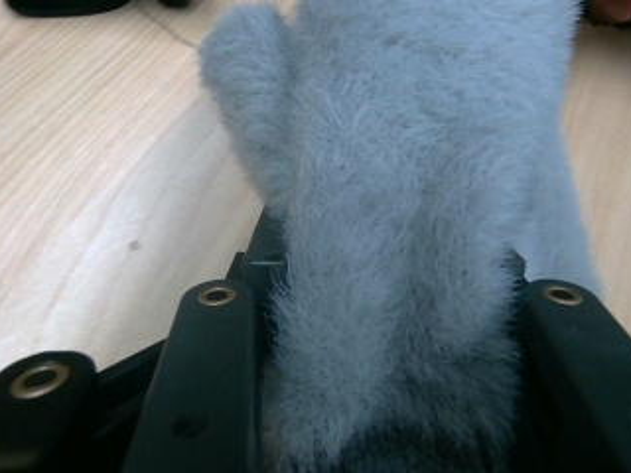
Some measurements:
Prompt: Could you tell me how far apart the mitten seen at (411, 225) and the spot at (24, 75) really are in centimeters? Digits only.
Response: 18.9

Prompt: I'd like to know which is nearer the camera: the spot at (198, 334) or the spot at (105, 34).
Response: spot at (198, 334)

Prompt: closer one? the spot at (582, 186) / the mitten seen at (411, 225)
Response: mitten seen at (411, 225)

